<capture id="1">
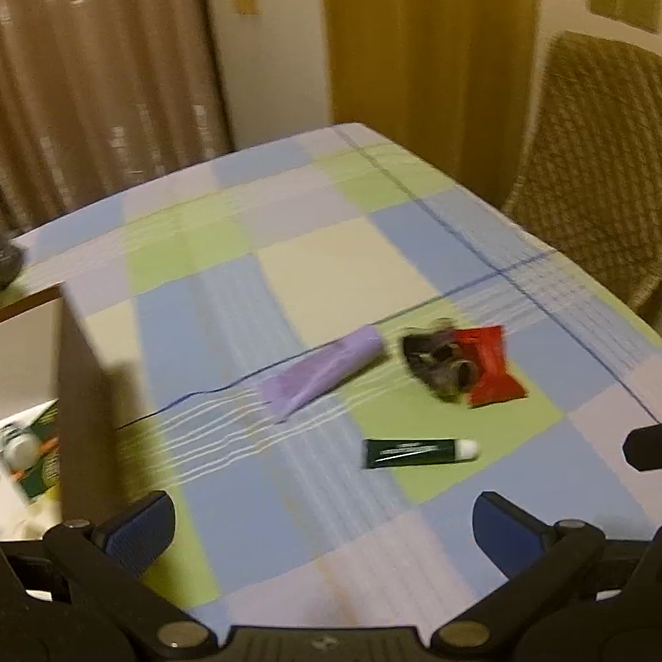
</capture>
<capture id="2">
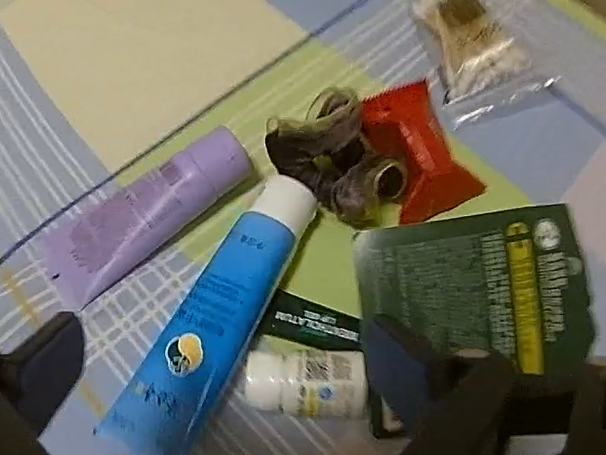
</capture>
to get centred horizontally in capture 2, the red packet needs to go left.
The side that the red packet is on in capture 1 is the right.
